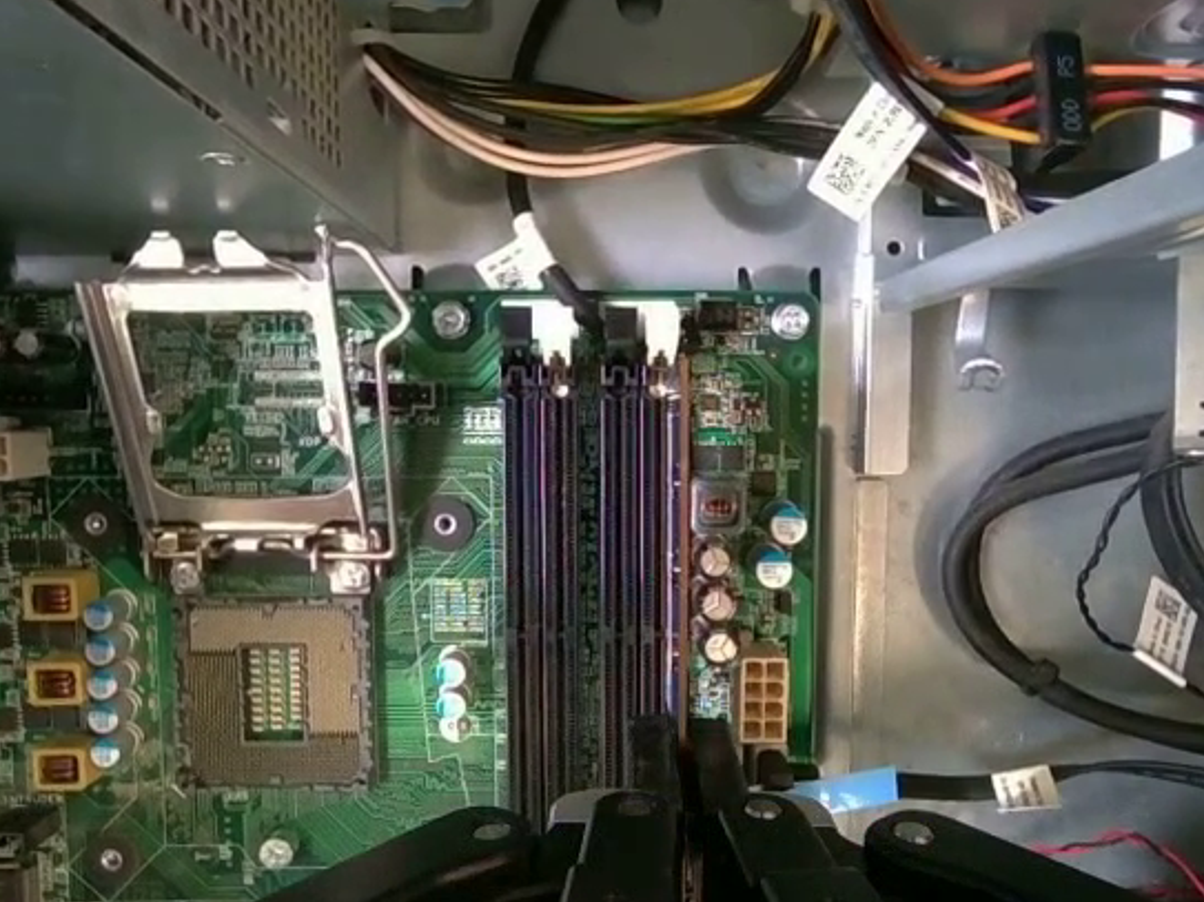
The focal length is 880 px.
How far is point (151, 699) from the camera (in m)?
0.190
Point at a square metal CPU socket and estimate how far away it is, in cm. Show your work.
Position in the image: (271, 668)
Endpoints: (184, 695), (368, 690)
Size in the image = √((368 − 184)² + (695 − 690)²) = 184 px
True size ≈ 4.0 cm
Distance from the camera = focal length × true size ÷ size in the image = 880 × 4.0 ÷ 184 = 19.1 cm
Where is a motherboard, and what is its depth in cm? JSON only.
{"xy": [158, 734], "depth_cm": 19.1}
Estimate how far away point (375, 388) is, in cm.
17.6
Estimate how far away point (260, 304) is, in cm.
16.3
